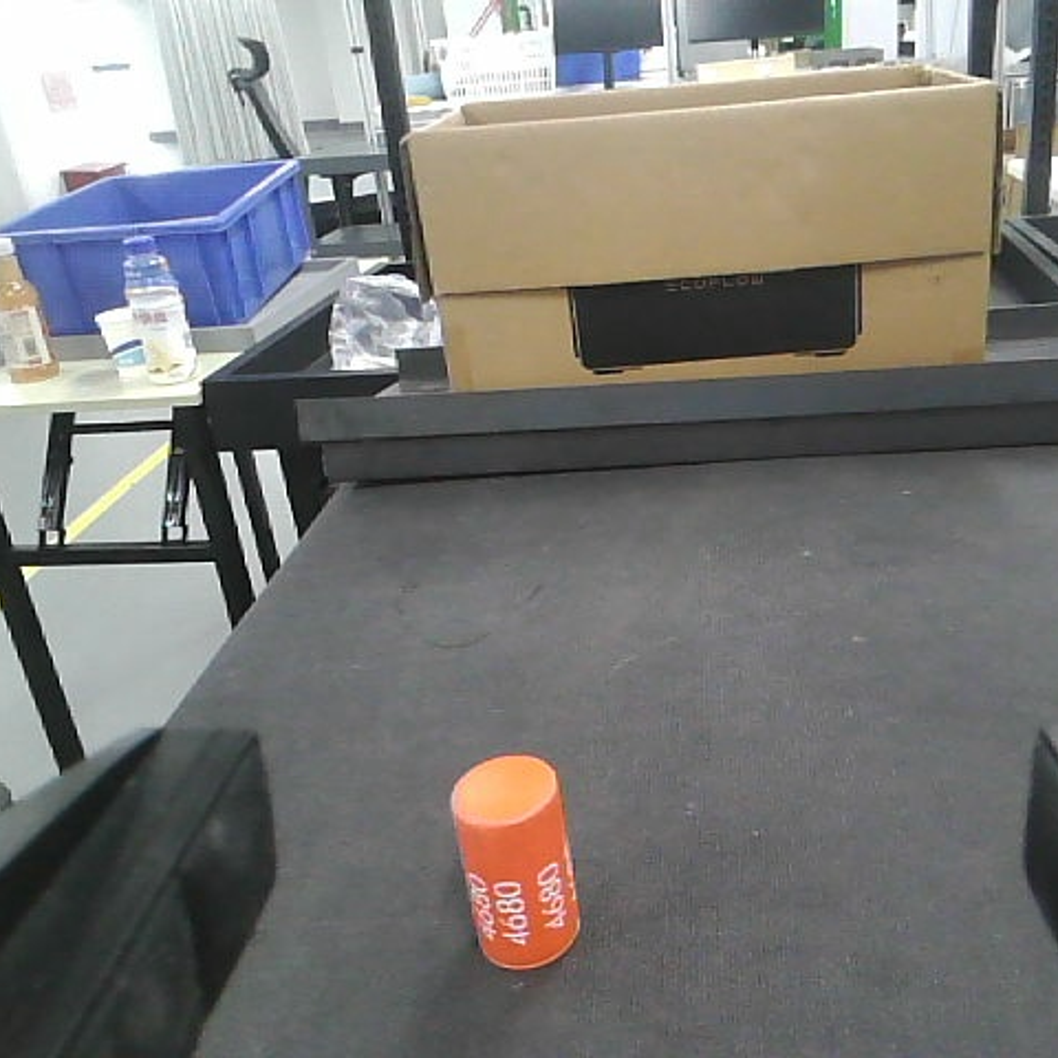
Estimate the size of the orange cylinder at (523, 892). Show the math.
Physical size ≈ 9.0 cm
Edges: (498, 757), (537, 967)
Size in pixels = √((537 - 498)² + (967 - 757)²) = 214 px
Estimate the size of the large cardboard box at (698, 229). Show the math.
Physical size ≈ 45.4 cm
Edges: (426, 247), (993, 210)
Size in pixels = √((993 - 426)² + (247 - 210)²) = 568 px
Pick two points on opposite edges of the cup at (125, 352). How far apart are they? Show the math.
Physical size ≈ 10.0 cm
Edges: (111, 309), (135, 380)
Size in pixels = √((135 - 111)² + (380 - 309)²) = 75 px
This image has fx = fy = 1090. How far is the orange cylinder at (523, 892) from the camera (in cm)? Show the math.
Distance from the camera = focal length × physical size / size in pixels = 1090 × 9.0 / 214 = 45.8 cm
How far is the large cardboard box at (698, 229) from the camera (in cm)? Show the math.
Distance from the camera = focal length × physical size / size in pixels = 1090 × 45.4 / 568 = 87.1 cm
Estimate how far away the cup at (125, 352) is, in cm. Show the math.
Distance from the camera = focal length × physical size / size in pixels = 1090 × 10.0 / 75 = 145.3 cm
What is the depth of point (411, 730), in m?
0.639
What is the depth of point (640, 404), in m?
0.917
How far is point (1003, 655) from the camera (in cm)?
65.5
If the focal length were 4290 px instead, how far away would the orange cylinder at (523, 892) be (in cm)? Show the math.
Distance from the camera = focal length × physical size / size in pixels = 4290 × 9.0 / 214 = 180.4 cm
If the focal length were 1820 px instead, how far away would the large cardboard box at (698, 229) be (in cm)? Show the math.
Distance from the camera = focal length × physical size / size in pixels = 1820 × 45.4 / 568 = 145.5 cm
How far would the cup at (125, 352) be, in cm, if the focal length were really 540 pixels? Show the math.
Distance from the camera = focal length × physical size / size in pixels = 540 × 10.0 / 75 = 72.0 cm
